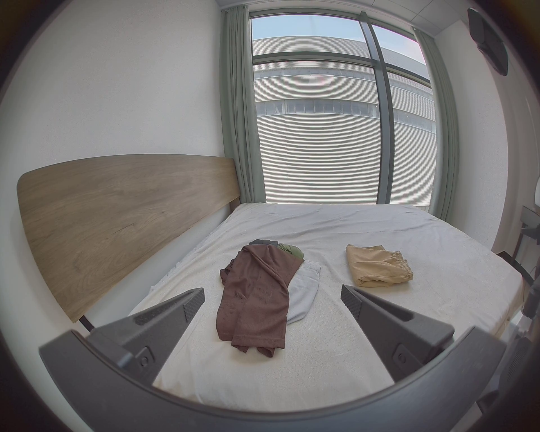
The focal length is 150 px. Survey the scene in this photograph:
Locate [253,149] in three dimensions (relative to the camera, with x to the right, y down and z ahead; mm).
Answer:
(-155, -630, 1298)

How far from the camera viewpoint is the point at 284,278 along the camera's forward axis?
1.478ft

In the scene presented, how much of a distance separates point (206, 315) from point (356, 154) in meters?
1.772

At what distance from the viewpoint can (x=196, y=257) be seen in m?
0.596

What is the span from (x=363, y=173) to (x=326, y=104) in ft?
2.737

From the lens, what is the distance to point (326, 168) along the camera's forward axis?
1436mm

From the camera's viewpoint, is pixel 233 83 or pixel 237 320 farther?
pixel 233 83

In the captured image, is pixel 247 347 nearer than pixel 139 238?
Yes

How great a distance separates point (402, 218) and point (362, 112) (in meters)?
1.161

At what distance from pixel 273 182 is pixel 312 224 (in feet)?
2.572

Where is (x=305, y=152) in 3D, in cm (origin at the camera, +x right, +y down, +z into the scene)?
(36.2, -65.8, 141.1)

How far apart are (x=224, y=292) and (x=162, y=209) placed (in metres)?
0.438

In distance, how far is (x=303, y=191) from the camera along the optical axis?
1.537m

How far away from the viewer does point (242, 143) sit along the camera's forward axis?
4.199ft

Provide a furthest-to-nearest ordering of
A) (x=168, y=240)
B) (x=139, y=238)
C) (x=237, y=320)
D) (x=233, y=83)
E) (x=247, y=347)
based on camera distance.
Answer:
(x=233, y=83) → (x=168, y=240) → (x=139, y=238) → (x=237, y=320) → (x=247, y=347)

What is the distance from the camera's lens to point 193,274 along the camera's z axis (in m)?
0.503

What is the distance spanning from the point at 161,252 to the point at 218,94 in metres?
1.471

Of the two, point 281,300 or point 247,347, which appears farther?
point 281,300

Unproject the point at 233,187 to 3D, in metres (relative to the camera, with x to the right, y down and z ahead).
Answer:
(-0.344, -0.275, 1.341)

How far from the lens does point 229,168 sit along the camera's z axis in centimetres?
129.0

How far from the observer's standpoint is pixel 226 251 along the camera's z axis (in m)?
0.665

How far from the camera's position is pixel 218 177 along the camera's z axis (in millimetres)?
1062

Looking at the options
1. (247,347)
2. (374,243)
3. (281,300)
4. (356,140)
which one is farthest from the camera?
(356,140)
